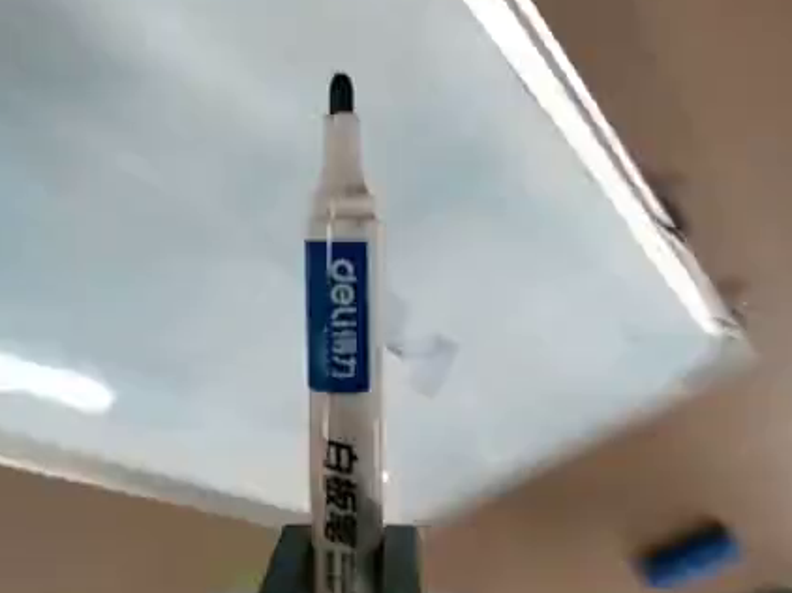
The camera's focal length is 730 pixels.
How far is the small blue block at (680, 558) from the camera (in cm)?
72.3
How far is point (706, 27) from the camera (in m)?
0.25
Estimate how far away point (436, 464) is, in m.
0.44
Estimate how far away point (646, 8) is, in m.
0.24
